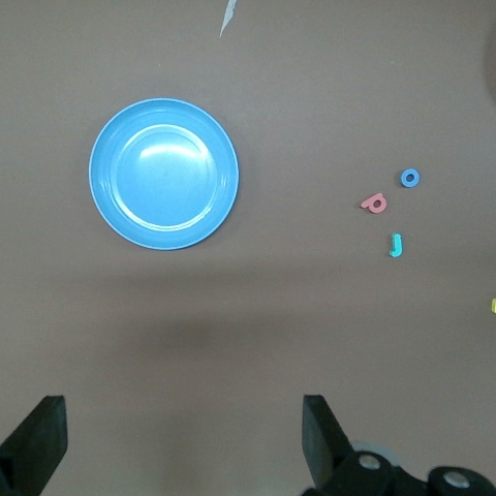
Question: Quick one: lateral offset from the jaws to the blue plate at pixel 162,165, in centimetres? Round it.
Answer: It's 6 centimeters left.

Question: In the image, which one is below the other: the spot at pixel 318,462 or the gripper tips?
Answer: The spot at pixel 318,462 appears below the gripper tips in the image.

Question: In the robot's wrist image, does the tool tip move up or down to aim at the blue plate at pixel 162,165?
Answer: In the picture, up.

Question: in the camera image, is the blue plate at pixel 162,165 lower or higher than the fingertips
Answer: In the camera image, the blue plate at pixel 162,165 appears higher than the fingertips.

